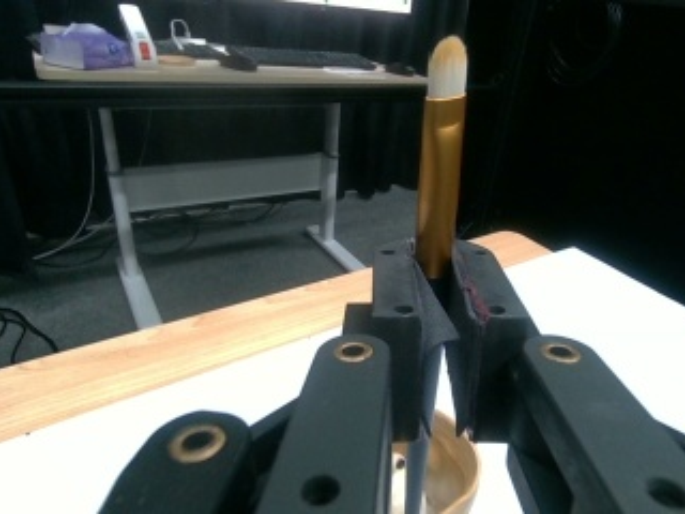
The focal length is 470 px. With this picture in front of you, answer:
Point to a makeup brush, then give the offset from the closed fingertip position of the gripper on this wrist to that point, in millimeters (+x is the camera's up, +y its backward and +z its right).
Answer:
(439,174), offset (24, 19, 0)

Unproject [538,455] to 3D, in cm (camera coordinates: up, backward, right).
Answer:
(-3.0, -6.8, 3.0)

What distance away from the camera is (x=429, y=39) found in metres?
2.19

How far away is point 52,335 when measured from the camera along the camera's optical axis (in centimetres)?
146.1

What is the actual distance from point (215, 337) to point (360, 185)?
2094mm

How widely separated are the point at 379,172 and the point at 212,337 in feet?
7.04

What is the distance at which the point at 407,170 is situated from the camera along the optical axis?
2.59 m

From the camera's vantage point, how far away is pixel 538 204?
57.72 inches

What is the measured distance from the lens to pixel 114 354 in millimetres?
405

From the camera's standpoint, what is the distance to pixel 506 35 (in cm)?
134.0

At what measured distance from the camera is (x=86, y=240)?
1.92 m

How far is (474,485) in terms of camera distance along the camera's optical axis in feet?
0.69

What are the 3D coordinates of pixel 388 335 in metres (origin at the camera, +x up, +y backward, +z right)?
(-0.013, -0.078, 0.008)

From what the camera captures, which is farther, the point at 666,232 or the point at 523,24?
the point at 523,24

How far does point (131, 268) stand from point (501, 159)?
4.231ft

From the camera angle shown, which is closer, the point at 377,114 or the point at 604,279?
the point at 604,279

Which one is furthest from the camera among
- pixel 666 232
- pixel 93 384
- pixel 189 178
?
pixel 189 178

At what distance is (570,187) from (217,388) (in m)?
1.30
